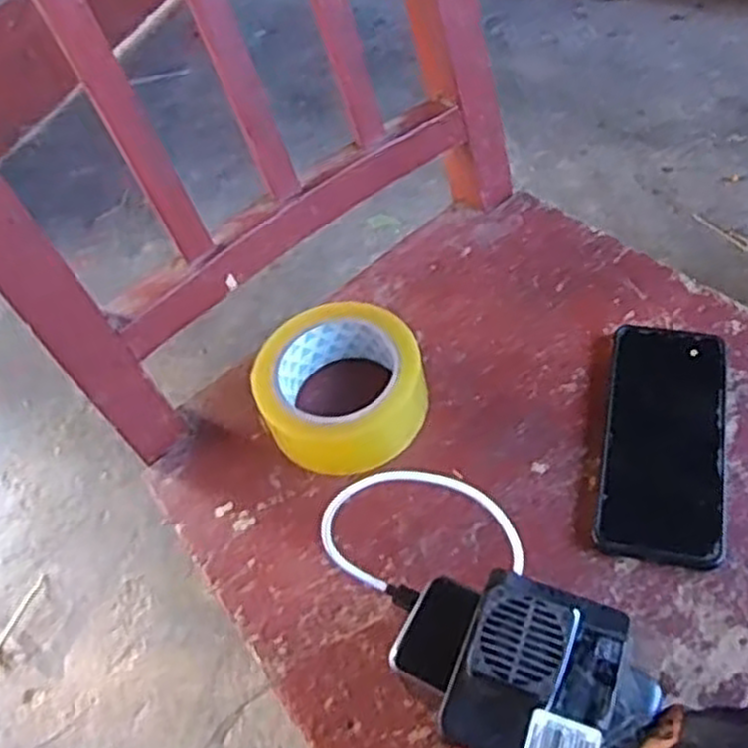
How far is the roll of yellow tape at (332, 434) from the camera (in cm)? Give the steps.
Edge pixels: (251, 388), (428, 388)
Physical span across the view ~ 11.8 cm
Apparent span = 428 - 251 = 177 px
Focal length ~ 780 px
Depth = focal length * physical span / apparent span = 780 * 11.8 / 177 = 52.0 cm
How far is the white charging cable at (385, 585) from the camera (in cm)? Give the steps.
Edge pixels: (322, 550), (506, 513)
Physical span across the view ~ 9.8 cm
Apparent span = sqrt((506 - 322)**2 + (550 - 513)**2) = 188 px
Depth = focal length * physical span / apparent span = 780 * 9.8 / 188 = 40.7 cm
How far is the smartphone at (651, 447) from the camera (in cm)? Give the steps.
Edge pixels: (684, 331), (659, 566)
Physical span across the view ~ 15.3 cm
Apparent span = sqrt((684 - 659)**2 + (566 - 331)**2) = 236 px
Depth = focal length * physical span / apparent span = 780 * 15.3 / 236 = 50.6 cm
